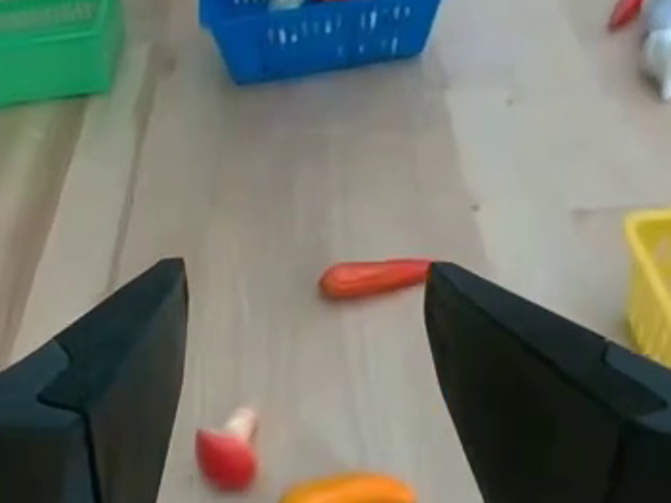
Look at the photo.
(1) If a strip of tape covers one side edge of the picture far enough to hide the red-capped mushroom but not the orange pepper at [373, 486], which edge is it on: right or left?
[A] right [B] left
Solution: B
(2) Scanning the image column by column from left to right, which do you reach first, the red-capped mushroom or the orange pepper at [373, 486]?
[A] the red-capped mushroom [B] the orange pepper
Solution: A
